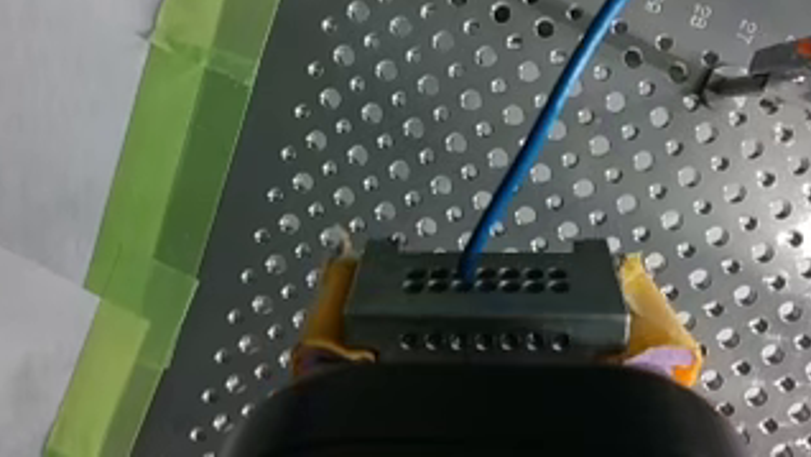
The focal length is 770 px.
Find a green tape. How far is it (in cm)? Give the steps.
Pixel: (210, 34)
Edge pixels: (126, 140), (226, 171)
Size in pixels = sqrt((226 - 126)**2 + (171 - 140)**2) = 105 px
Physical size ~ 4.8 cm
Depth = focal length * physical size / size in pixels = 770 * 4.8 / 105 = 35.2 cm
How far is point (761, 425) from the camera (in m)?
0.339
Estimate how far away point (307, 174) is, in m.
0.347
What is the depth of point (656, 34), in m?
0.327
